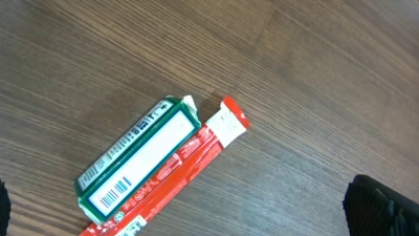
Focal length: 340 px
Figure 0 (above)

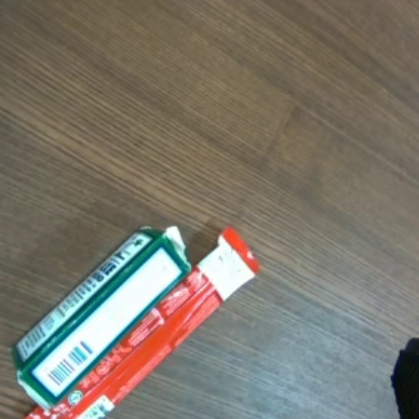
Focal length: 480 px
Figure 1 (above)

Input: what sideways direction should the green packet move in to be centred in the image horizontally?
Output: right
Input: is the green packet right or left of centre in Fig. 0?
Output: left
